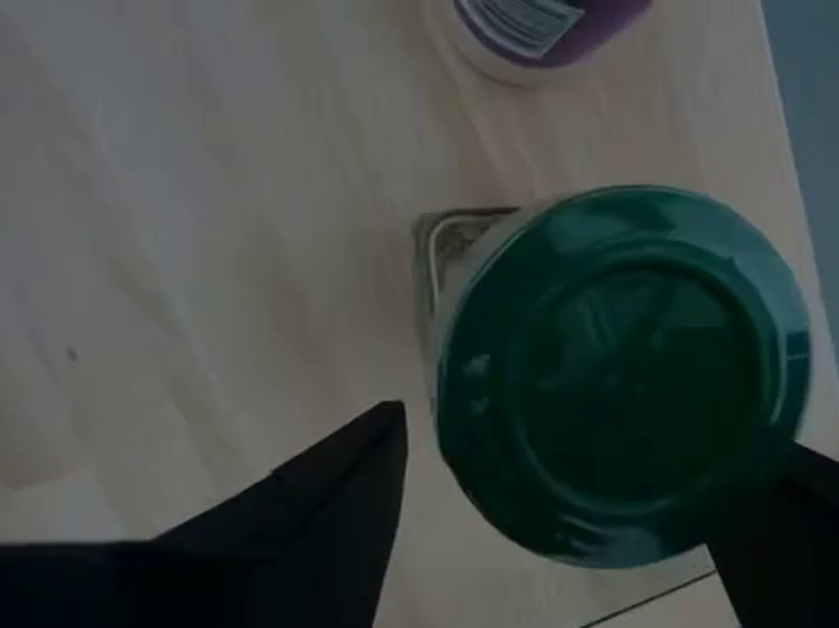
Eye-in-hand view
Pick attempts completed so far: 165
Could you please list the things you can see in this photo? There is a round container with a green lid, part of a purple and white container with a barcode, a pale wooden surface and dark gripper fingers.
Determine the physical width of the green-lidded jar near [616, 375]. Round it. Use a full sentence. The width of the green-lidded jar near [616, 375] is 5 centimeters.
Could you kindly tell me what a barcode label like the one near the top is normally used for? Scanning to identify a product
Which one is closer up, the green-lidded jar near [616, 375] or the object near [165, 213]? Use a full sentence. Of the green-lidded jar near [616, 375] and the object near [165, 213], the camera is closer to the green-lidded jar.
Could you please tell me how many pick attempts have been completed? 165 pick attempts
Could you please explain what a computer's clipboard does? It temporarily holds copied or cut content so that it can be pasted elsewhere.
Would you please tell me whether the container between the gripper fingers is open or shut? It is shut
